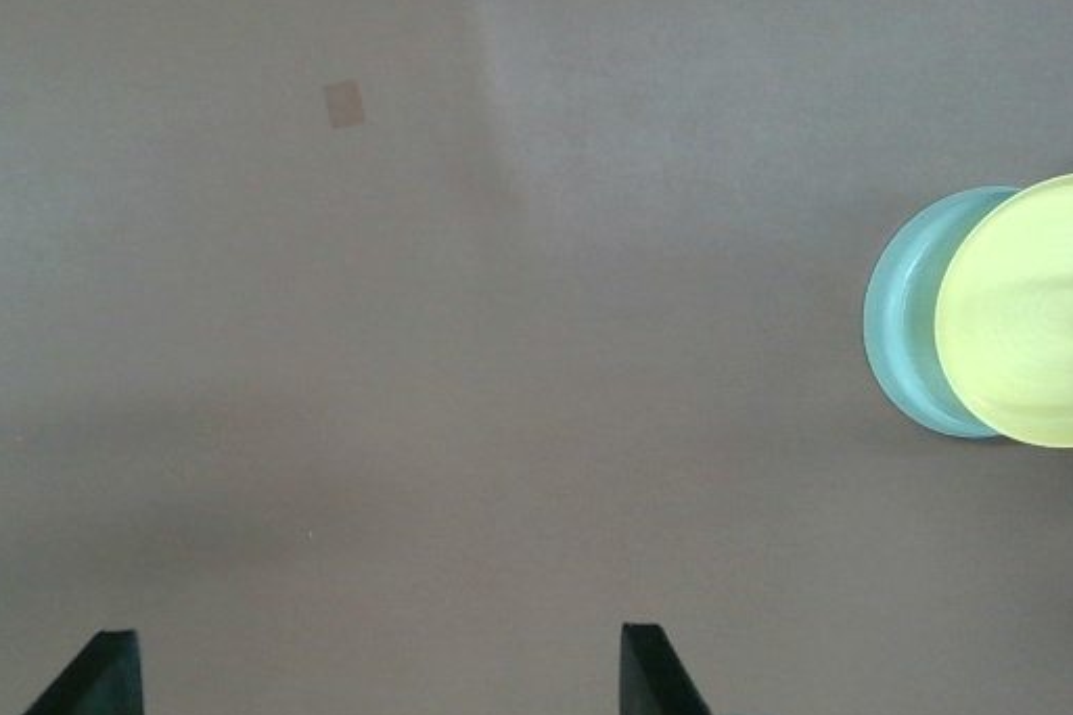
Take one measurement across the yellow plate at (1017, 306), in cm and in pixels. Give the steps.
Physical size ≈ 13.9 cm
Opposite edges: (1016, 195), (1016, 437)
Size in pixels = 437 - 195 = 242 px
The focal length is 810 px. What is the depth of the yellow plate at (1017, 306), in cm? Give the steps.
Distance from the camera = focal length * physical size / size in pixels = 810 * 13.9 / 242 = 46.5 cm
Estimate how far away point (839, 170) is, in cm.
56.5
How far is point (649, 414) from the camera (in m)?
0.585
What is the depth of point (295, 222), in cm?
56.3
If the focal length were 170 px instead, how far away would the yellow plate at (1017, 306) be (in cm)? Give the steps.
Distance from the camera = focal length * physical size / size in pixels = 170 * 13.9 / 242 = 9.8 cm
